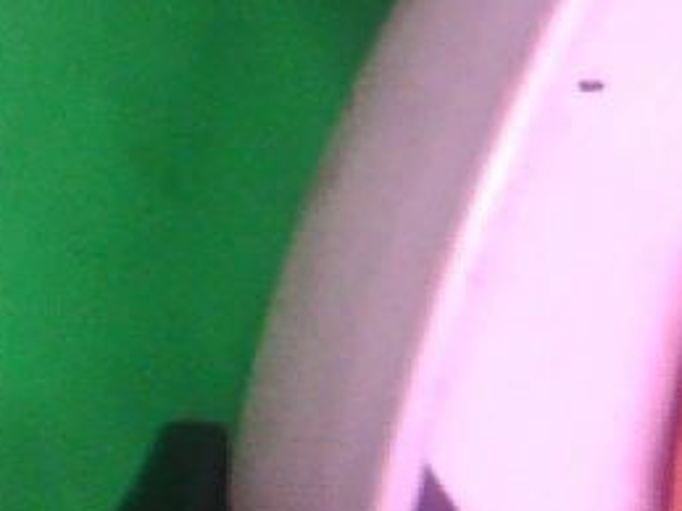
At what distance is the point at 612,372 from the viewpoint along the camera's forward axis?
0.481 feet

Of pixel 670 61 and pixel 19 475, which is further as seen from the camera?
pixel 19 475

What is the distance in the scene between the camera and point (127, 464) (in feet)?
0.733

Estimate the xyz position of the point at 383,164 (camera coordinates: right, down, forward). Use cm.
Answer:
(0.3, -0.6, 9.1)

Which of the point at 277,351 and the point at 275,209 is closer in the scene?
the point at 277,351

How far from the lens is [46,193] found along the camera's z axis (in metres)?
0.198

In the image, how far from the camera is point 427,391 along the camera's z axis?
0.084 meters

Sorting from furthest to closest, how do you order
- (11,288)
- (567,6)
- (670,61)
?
1. (11,288)
2. (670,61)
3. (567,6)

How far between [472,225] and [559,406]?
6.3 centimetres

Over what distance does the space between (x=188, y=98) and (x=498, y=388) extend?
0.319 ft

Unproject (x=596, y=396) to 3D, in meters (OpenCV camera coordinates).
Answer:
(0.028, 0.015, 0.145)

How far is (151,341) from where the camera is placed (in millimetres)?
220

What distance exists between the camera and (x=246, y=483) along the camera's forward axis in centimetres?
9.4

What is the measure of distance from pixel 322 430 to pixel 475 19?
3.0cm

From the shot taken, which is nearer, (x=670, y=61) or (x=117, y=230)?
(x=670, y=61)

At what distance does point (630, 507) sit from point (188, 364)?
9.7 centimetres

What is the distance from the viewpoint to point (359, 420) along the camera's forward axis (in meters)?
0.085

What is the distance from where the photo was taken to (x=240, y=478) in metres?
0.095

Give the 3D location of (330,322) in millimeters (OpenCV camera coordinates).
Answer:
(-1, 5, 89)

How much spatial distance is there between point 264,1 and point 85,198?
4.6cm

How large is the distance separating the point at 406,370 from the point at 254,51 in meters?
0.145

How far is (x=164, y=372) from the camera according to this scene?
224 mm

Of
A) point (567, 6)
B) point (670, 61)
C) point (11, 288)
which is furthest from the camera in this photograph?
point (11, 288)
